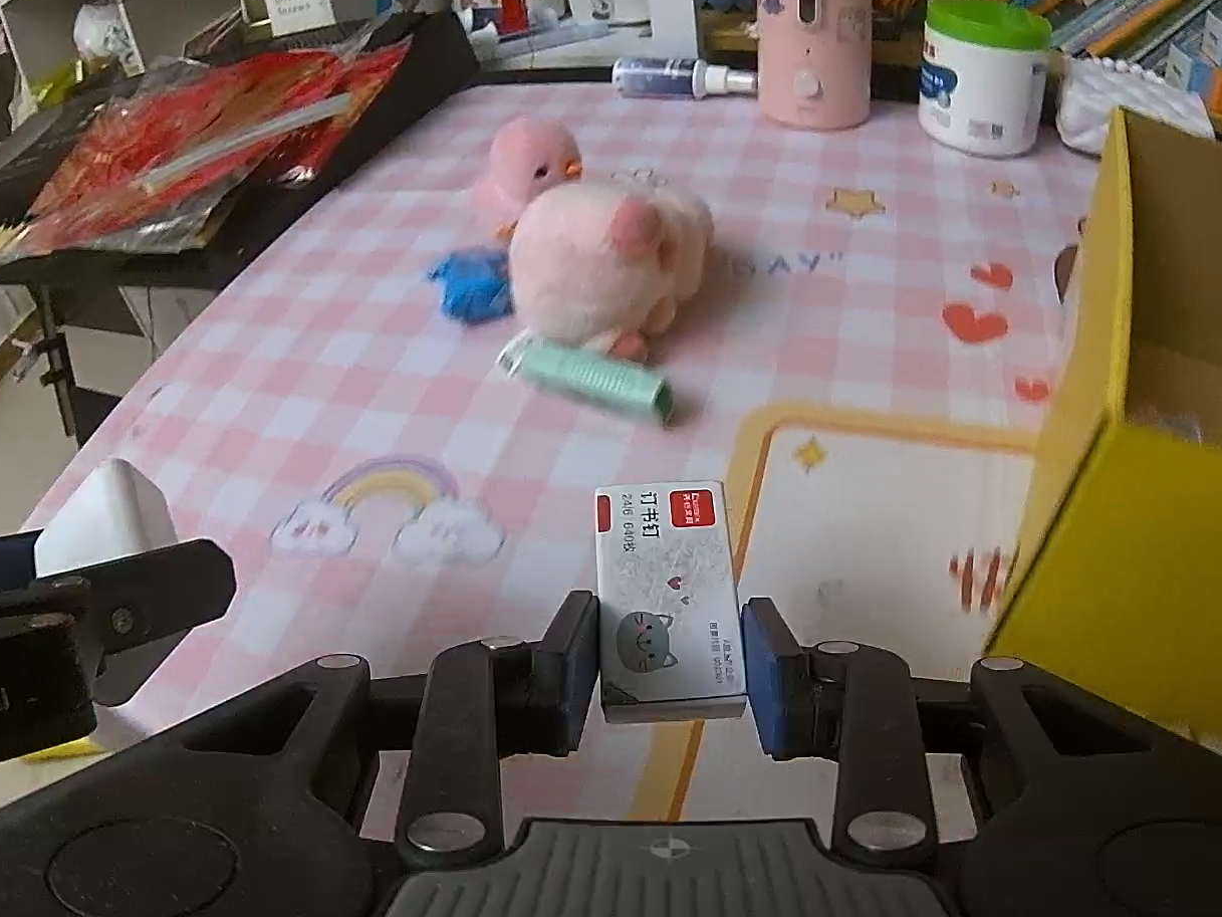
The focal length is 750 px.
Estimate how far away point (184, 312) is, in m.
1.177
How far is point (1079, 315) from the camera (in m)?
0.259
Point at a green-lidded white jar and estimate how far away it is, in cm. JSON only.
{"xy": [984, 60], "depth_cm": 42.7}
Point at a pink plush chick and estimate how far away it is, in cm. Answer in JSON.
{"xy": [532, 155], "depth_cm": 35.8}
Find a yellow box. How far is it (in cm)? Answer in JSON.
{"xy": [1191, 582], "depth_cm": 15.9}
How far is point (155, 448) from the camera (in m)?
0.341
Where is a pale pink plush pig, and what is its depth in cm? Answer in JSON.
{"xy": [604, 264], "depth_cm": 30.4}
